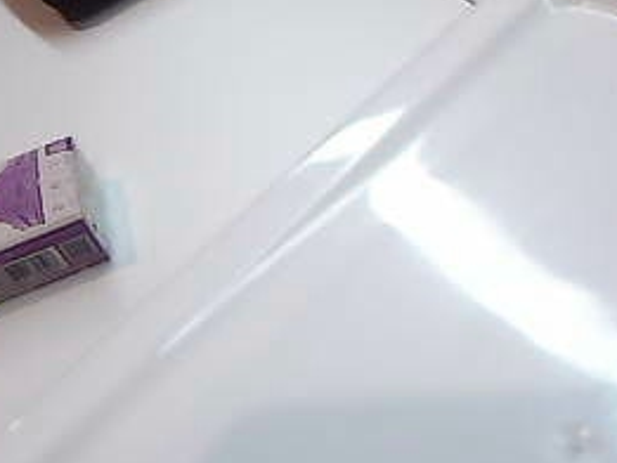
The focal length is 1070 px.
- sensor-to-spot at pixel (178, 263) distance (mm): 410
- the spot at pixel (143, 38) camera range (mm): 532
- line length the spot at pixel (178, 263) to the spot at pixel (114, 102) (mm): 120
- camera depth of the spot at pixel (114, 102) (mm): 499
